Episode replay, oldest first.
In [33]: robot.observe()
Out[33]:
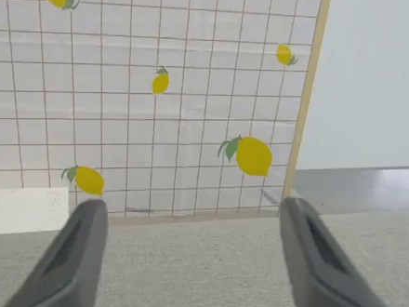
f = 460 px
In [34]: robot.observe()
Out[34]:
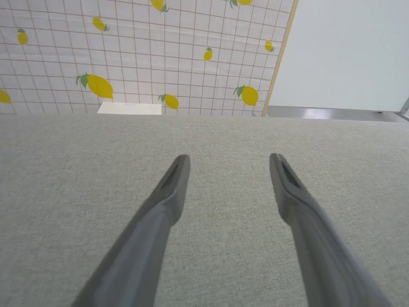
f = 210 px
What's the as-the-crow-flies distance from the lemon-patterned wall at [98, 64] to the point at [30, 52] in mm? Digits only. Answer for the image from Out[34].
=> 205
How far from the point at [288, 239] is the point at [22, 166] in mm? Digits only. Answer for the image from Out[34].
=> 290
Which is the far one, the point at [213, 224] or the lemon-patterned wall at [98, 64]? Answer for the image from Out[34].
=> lemon-patterned wall at [98, 64]
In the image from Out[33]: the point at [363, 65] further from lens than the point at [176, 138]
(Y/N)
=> Y
